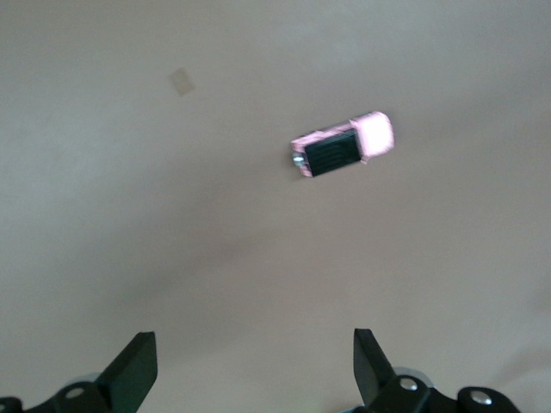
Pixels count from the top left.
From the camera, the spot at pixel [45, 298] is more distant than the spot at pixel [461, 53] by 10.5 cm.
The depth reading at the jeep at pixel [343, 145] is 44.9 cm.
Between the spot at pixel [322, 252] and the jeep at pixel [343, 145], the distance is 16.7 cm.
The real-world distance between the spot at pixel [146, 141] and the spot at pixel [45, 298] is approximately 31.5 cm.
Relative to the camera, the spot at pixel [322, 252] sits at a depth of 51.5 cm.
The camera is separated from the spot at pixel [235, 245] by 50.7 cm.
